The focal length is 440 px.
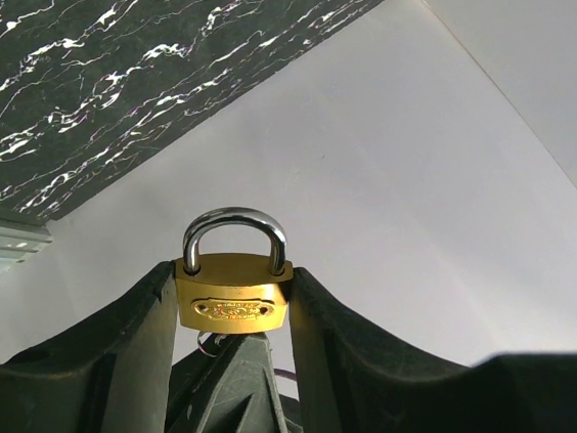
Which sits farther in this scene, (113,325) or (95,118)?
(95,118)

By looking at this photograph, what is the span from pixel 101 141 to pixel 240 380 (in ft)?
1.471

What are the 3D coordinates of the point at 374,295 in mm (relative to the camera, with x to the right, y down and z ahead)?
(132, 123, 703)

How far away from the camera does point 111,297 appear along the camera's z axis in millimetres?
682

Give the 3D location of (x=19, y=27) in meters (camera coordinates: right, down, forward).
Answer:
(-0.198, -0.140, 0.306)

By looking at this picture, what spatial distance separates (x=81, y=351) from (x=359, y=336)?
52mm

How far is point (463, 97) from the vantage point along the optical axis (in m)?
0.755

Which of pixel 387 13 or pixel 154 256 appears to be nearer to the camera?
pixel 154 256

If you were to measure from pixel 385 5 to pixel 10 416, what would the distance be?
32.58 inches

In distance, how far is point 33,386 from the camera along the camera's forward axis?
0.042 meters

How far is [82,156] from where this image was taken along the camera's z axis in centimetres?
53.4

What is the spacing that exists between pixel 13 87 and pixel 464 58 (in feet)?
2.234

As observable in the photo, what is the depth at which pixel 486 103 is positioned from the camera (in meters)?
0.756

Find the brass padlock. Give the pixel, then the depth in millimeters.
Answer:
(233, 299), 140 millimeters

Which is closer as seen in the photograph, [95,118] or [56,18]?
[56,18]

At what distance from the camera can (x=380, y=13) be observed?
0.760 metres

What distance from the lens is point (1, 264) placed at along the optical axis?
650 millimetres

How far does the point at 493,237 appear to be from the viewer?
0.725 metres
